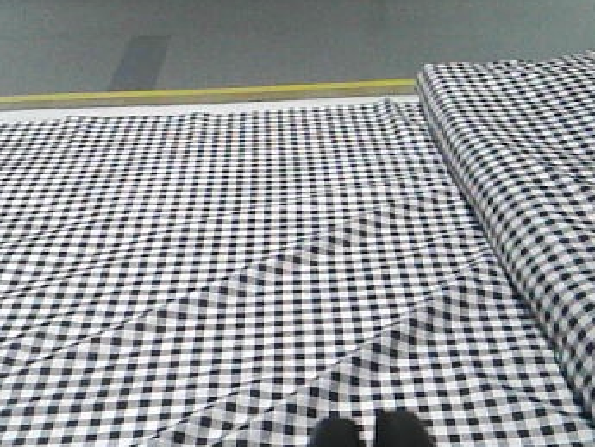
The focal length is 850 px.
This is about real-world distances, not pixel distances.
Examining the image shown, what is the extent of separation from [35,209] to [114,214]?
116mm

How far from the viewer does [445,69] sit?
138.5 cm

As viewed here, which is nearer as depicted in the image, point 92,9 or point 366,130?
point 366,130

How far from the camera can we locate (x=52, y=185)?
4.104 feet

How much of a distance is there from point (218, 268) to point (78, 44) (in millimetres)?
2935

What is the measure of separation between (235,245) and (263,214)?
3.35 inches

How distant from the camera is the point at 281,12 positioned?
13.038ft

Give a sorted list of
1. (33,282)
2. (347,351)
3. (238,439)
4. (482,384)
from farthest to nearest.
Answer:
(33,282) → (347,351) → (482,384) → (238,439)

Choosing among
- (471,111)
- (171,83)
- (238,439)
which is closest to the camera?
(238,439)

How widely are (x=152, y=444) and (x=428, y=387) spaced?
10.11 inches

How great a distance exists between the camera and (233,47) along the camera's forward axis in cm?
356.9

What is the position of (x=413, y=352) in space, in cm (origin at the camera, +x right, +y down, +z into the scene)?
(11.6, 13.0, 84.1)

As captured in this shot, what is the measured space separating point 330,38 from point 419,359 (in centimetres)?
291.6

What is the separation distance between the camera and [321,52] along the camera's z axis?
3.450 meters

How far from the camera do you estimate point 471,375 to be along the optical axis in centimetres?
80.3

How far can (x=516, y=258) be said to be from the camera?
916 millimetres

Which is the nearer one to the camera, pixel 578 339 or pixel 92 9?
pixel 578 339

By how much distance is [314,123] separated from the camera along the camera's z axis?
140.9 centimetres

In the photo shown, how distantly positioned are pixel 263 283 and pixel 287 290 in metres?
0.034

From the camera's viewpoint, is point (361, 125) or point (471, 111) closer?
point (471, 111)

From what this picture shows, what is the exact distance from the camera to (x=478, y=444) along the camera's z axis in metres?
0.720

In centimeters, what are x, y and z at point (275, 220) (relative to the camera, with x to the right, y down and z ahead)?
(-2.8, -0.4, 111.4)

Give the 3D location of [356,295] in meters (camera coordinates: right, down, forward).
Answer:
(0.066, 0.081, 0.941)
